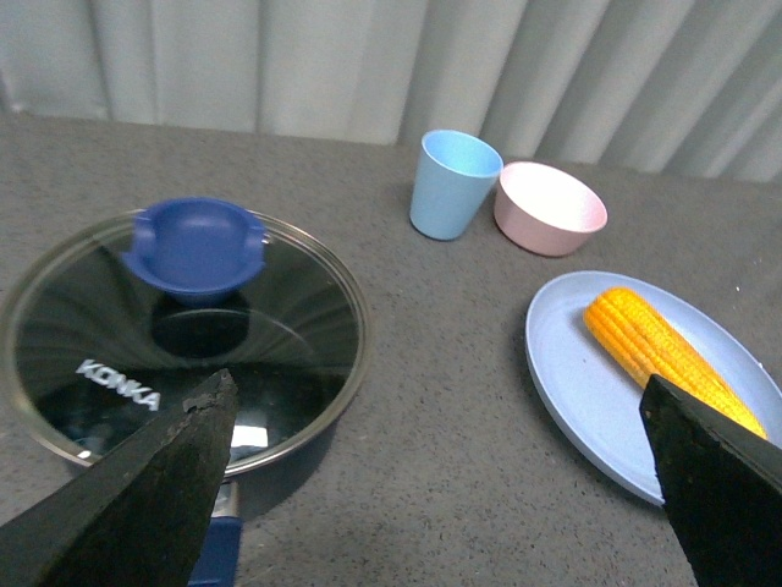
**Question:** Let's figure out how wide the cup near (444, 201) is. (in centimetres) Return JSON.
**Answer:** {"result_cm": 7}

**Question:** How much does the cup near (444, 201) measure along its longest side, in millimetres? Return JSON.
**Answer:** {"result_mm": 104}

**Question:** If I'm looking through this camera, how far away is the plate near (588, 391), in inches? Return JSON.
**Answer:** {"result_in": 15}

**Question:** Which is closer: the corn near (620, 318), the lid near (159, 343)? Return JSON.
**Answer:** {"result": "lid"}

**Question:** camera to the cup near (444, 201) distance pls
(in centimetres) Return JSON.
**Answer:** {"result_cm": 44}

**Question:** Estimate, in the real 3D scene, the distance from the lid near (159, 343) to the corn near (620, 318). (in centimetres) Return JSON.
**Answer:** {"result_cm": 33}

